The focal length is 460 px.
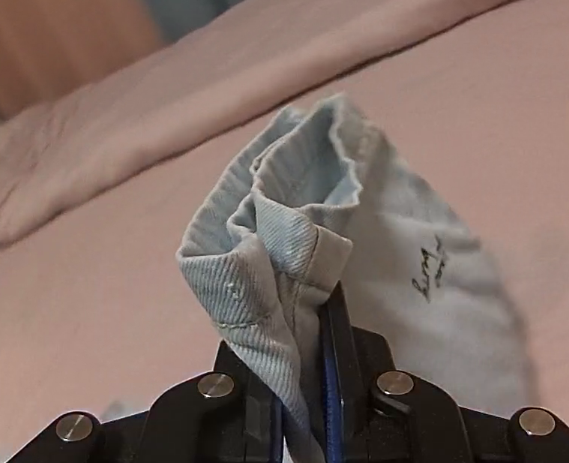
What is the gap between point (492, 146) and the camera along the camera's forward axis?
35.4cm

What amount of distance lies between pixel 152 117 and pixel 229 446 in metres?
0.731

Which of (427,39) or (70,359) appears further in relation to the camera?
(427,39)

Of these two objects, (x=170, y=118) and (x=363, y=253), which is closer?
(x=363, y=253)

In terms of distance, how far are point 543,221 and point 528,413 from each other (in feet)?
0.789

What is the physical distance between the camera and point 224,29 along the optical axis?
103.6 centimetres

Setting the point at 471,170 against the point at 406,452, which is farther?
the point at 471,170

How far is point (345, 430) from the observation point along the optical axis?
76 millimetres

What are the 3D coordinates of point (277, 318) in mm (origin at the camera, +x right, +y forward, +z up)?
(-1, 94, -18)

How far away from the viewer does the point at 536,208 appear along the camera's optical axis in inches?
11.12

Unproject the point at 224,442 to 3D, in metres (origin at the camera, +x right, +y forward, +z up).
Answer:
(-0.011, 0.076, -0.038)

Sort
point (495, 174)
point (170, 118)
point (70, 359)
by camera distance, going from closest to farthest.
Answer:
1. point (495, 174)
2. point (70, 359)
3. point (170, 118)

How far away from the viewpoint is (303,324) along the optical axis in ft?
0.334

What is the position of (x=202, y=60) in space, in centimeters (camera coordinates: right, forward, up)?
(-17.5, 91.1, 35.3)

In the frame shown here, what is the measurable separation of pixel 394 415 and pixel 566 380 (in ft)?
0.555

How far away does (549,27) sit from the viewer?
0.440 meters

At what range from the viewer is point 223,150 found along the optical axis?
2.125 feet

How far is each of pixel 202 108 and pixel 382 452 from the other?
0.659m

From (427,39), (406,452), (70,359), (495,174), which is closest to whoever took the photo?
(406,452)

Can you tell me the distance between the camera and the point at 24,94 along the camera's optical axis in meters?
1.365

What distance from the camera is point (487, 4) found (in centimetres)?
52.7

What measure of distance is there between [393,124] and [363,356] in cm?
40.7

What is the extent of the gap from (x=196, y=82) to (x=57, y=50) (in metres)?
0.831
